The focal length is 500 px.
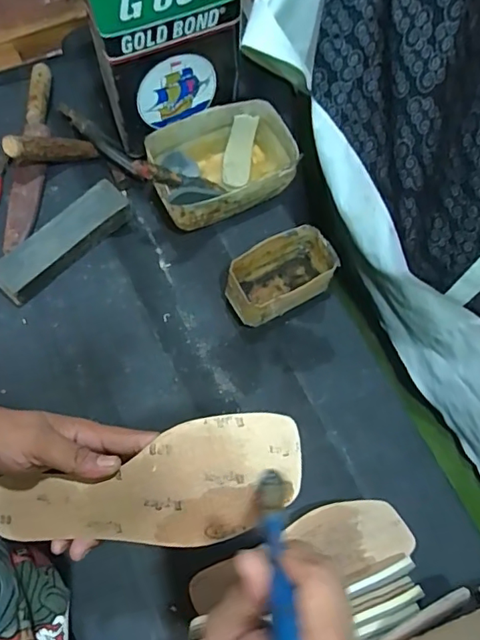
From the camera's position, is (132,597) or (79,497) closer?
(79,497)

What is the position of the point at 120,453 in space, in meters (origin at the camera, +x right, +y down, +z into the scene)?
(-0.090, 0.101, 0.350)

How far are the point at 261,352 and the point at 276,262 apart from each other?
0.378ft

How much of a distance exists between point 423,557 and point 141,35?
0.644 metres

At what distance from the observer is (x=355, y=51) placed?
80.9cm

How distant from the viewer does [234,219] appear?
0.710m

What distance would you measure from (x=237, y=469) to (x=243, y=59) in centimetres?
71.2

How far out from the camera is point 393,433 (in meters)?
0.604

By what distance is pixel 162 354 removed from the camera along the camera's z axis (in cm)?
62.4

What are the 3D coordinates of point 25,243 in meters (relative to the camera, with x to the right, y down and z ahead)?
(-0.275, -0.087, 0.630)

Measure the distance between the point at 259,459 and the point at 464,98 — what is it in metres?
0.490

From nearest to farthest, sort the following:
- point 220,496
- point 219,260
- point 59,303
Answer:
point 220,496
point 59,303
point 219,260

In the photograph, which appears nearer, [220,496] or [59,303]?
[220,496]

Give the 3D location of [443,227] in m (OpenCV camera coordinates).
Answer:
(0.246, -0.103, 0.679)

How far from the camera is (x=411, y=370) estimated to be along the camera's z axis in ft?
3.065

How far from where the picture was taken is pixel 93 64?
0.801m

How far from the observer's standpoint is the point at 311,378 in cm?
62.3

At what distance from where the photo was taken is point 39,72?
0.753 m

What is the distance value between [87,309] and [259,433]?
0.381 meters

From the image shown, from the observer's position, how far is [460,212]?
0.646m

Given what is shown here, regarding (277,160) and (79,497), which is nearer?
(79,497)

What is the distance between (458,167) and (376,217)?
0.206 metres

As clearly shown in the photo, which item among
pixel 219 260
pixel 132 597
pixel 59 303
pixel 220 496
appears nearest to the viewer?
pixel 220 496
